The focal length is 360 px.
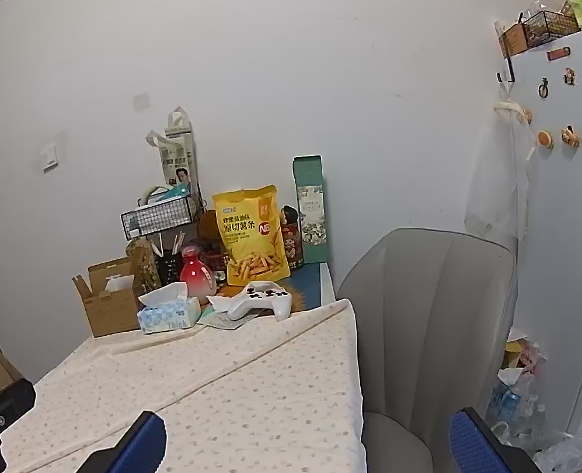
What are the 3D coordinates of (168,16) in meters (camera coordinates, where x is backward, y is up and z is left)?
(-1.137, 0.870, 0.462)

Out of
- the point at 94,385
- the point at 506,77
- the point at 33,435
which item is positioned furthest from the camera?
the point at 506,77

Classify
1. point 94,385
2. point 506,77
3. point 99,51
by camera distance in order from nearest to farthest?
1. point 94,385
2. point 506,77
3. point 99,51

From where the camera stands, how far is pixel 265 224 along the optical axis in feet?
3.391

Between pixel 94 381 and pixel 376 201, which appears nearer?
pixel 94 381

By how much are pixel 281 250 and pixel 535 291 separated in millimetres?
908

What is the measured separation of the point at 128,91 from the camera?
120.4 centimetres

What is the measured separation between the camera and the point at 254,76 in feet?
3.835

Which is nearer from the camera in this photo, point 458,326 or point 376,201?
point 458,326

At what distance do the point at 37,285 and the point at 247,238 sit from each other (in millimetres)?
1150

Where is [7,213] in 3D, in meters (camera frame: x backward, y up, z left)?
(-1.339, 0.195, 1.362)

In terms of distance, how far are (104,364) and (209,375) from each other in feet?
0.968

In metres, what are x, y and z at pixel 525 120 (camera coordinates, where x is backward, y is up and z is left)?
(-0.963, 0.429, -0.755)

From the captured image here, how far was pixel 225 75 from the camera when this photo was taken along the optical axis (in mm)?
1172

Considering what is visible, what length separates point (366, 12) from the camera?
42.86 inches

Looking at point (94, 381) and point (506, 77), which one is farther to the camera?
point (506, 77)

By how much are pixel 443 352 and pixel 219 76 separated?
1115mm

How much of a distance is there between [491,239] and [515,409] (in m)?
0.621

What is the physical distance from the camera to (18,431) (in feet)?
1.484

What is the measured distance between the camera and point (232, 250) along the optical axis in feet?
3.460

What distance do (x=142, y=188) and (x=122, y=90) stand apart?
0.412 meters

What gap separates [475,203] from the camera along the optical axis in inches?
46.08

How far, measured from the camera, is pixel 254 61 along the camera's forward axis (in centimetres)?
115.7
